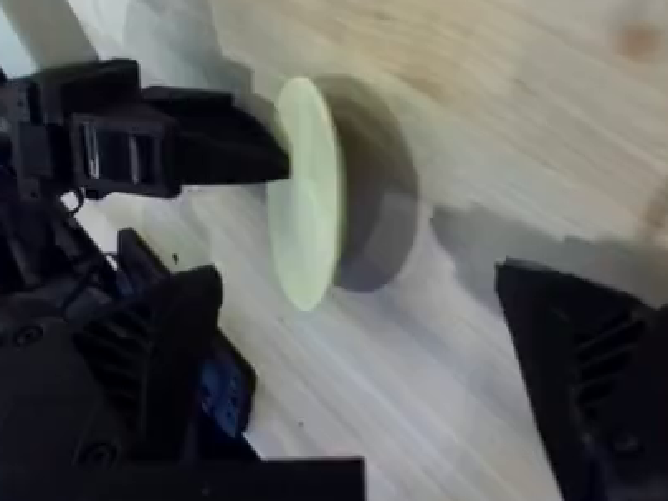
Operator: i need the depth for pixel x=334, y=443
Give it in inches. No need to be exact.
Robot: ~15 inches
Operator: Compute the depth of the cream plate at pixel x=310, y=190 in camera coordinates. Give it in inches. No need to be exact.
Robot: ~12 inches
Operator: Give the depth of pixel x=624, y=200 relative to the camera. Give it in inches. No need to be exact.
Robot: ~8 inches
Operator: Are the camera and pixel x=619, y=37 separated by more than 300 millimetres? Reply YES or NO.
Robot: NO
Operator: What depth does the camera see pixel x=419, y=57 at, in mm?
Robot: ~254 millimetres
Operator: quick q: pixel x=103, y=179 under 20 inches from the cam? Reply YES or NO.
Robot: YES
